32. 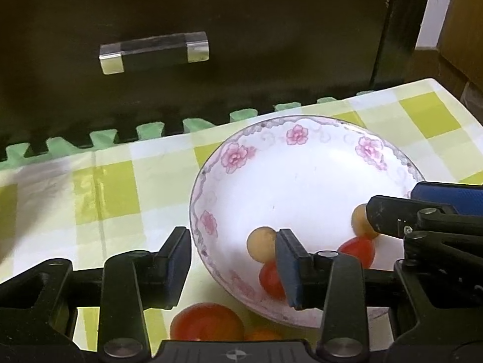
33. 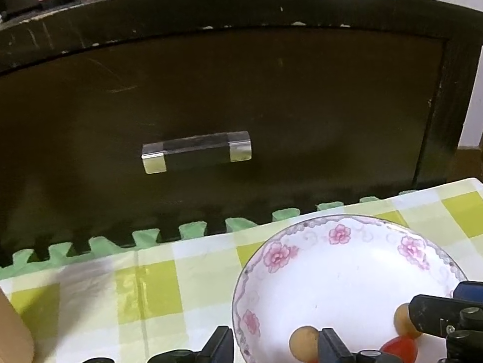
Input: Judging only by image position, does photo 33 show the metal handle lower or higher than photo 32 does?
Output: Lower
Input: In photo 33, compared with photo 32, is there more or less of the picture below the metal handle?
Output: Less
